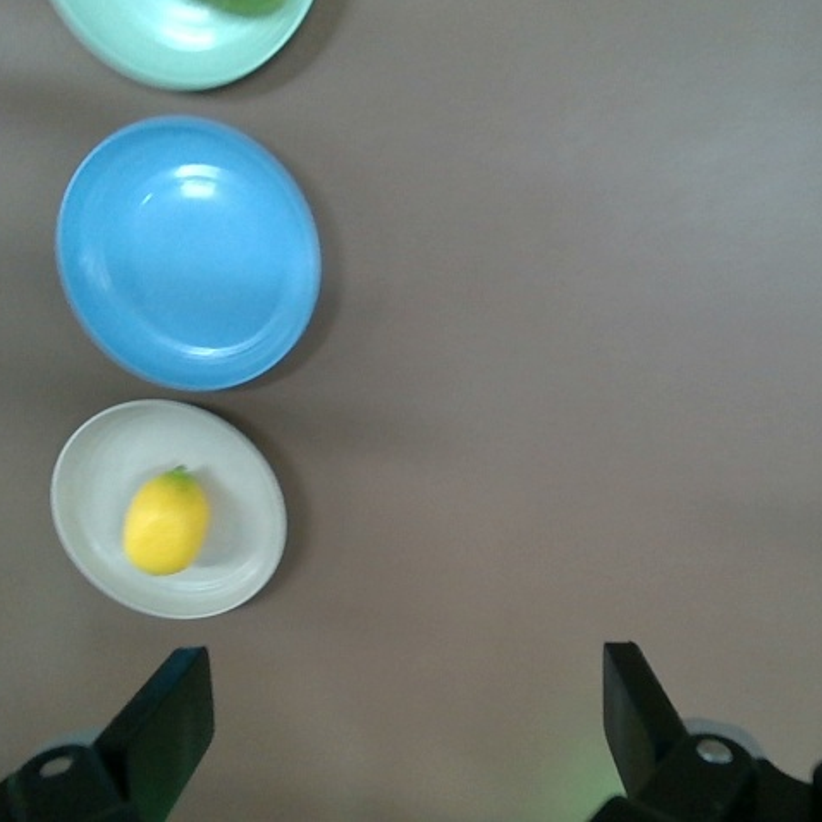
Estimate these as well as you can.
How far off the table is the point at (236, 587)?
0.7 inches

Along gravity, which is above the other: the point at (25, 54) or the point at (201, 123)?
The point at (201, 123)

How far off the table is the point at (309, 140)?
0.0 inches

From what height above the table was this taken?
20.3 inches

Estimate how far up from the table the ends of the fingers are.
14.8 inches

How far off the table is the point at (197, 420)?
0.6 inches

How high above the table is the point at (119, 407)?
1.0 inches

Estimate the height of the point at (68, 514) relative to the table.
0.9 inches

